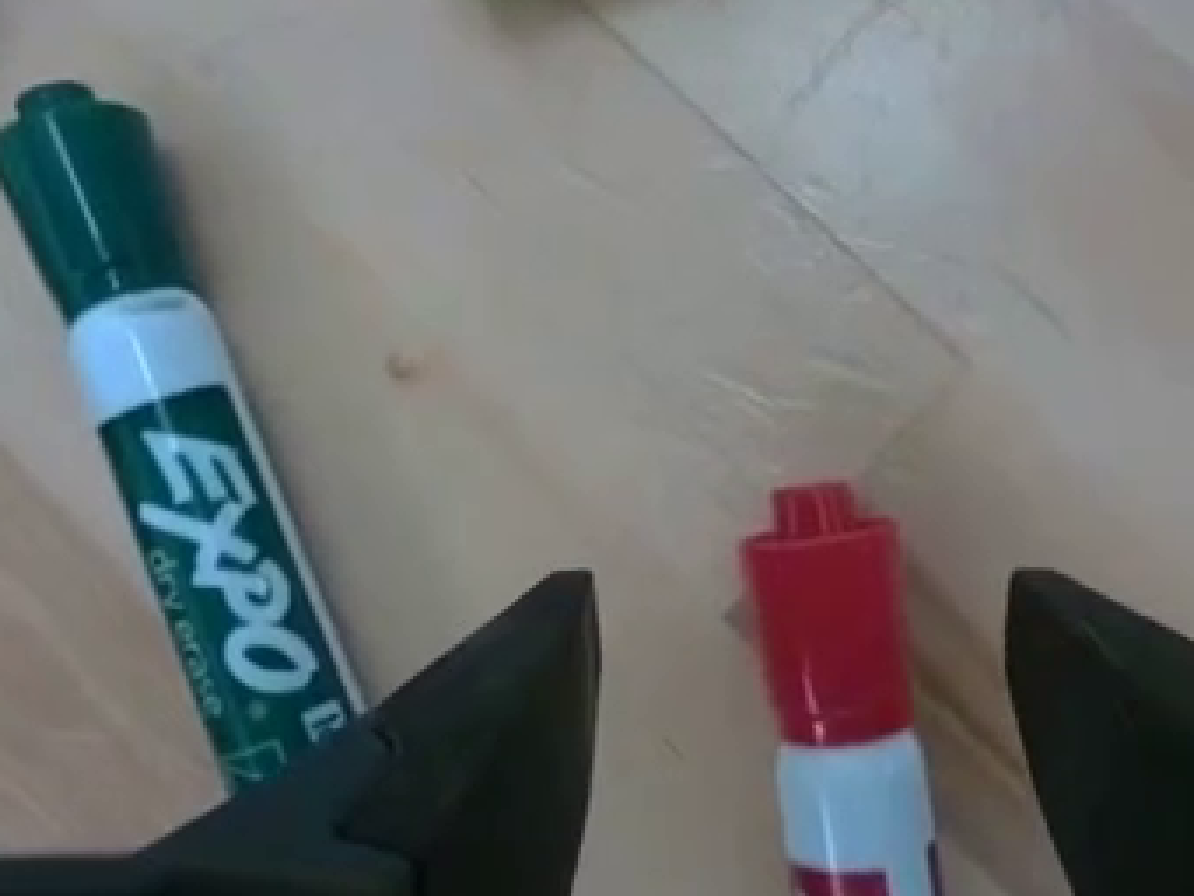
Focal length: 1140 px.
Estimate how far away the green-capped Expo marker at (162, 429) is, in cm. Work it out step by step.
Actual span ≈ 1.6 cm
Edge pixels: (104, 451), (245, 398)
Span in the image = √((245 - 104)² + (451 - 398)²) = 151 px
Depth = focal length · actual span / span in the image = 1140 · 1.6 / 151 = 12.1 cm
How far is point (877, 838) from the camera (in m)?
0.121
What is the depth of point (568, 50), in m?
0.142
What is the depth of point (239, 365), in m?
0.145
